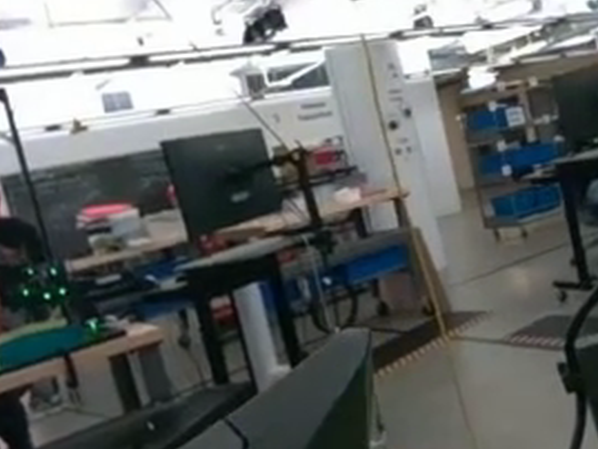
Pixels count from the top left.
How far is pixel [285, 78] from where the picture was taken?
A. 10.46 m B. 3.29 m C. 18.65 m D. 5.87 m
D

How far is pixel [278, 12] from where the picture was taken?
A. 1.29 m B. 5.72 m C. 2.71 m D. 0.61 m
B

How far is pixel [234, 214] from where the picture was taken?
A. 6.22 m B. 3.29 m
B

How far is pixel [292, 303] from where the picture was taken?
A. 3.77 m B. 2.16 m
A

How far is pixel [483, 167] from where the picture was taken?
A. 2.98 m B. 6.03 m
B

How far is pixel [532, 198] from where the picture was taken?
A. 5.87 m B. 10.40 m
A

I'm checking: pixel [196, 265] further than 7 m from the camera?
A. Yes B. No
B

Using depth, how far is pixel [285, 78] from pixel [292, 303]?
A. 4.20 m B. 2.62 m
B

